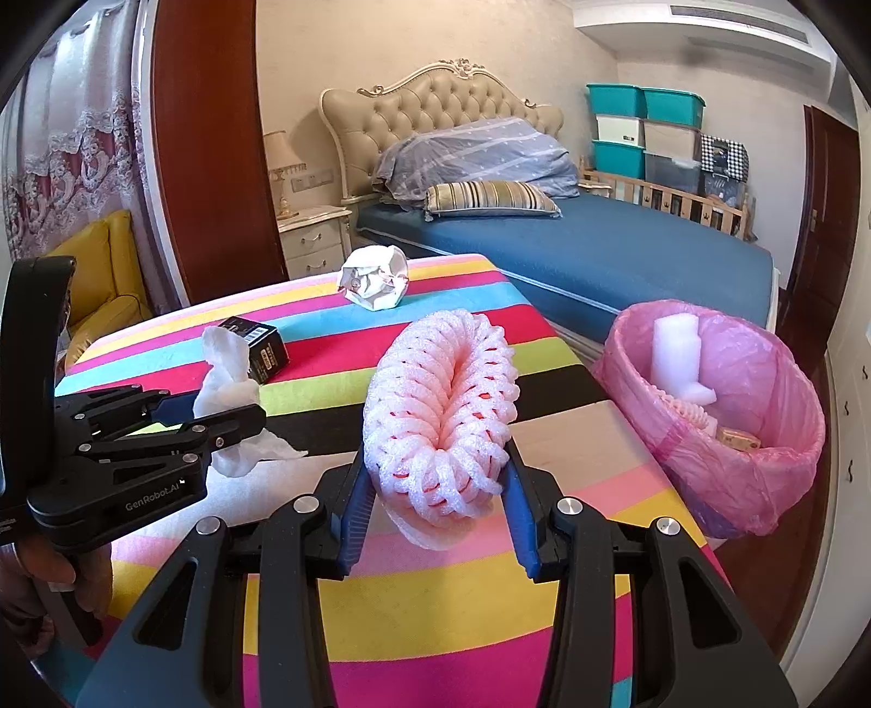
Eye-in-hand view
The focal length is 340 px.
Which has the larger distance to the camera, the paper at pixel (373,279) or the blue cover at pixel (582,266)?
The blue cover.
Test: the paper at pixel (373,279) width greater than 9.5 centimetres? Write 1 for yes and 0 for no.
0
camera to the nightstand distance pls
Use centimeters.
Estimated at 153.2 centimetres.
